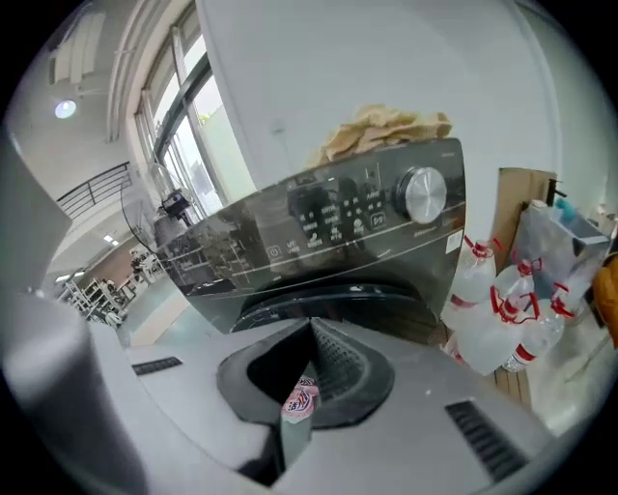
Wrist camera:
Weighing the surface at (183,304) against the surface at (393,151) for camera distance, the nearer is the surface at (393,151).
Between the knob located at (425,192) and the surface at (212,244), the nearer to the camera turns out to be the knob located at (425,192).
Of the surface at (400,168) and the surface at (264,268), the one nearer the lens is the surface at (400,168).
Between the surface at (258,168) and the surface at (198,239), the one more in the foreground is the surface at (198,239).
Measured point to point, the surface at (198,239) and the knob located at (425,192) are 32 cm apart.
